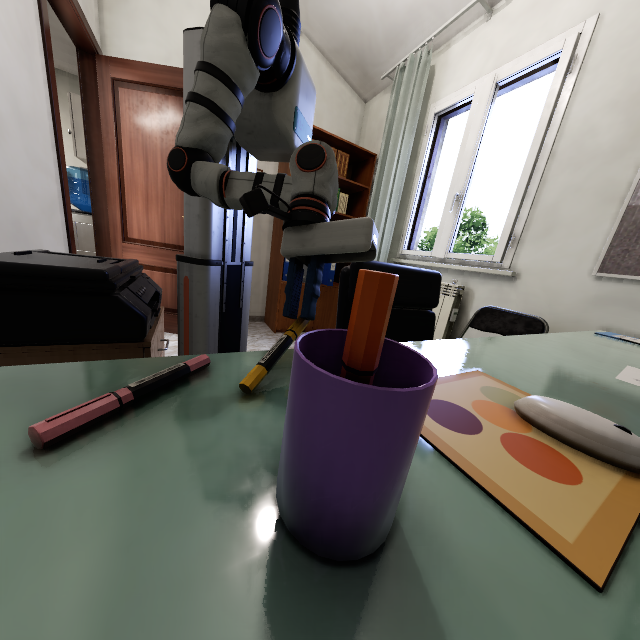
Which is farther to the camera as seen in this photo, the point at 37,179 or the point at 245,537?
the point at 37,179

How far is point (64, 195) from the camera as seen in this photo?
1257 millimetres

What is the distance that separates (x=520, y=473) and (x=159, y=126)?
8.830 feet

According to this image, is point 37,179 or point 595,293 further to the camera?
point 595,293

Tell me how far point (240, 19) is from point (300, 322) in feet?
1.613

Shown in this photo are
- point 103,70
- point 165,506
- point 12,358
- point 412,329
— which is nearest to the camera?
point 165,506

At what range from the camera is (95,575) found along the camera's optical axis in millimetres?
101

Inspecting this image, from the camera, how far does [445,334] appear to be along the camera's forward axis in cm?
188.2

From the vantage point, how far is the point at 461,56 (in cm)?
183.4

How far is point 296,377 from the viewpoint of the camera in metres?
0.114

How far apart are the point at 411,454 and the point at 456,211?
2184 millimetres

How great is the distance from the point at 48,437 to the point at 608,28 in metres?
2.494

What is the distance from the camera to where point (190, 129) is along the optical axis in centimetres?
40.5

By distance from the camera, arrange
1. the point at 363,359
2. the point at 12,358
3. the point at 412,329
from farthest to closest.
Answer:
1. the point at 412,329
2. the point at 12,358
3. the point at 363,359

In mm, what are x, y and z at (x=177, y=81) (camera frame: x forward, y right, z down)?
(1728, -1056, -1767)

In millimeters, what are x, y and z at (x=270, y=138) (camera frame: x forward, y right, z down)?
(537, -114, -418)

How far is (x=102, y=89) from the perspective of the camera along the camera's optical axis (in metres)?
1.755

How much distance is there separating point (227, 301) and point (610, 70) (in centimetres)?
218.2

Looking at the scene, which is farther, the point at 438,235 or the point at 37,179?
the point at 438,235

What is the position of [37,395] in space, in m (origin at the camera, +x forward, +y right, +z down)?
(0.196, -0.237, 0.063)

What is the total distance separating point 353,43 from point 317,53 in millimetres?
432

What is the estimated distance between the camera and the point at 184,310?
639 mm

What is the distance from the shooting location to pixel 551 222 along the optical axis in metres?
1.373
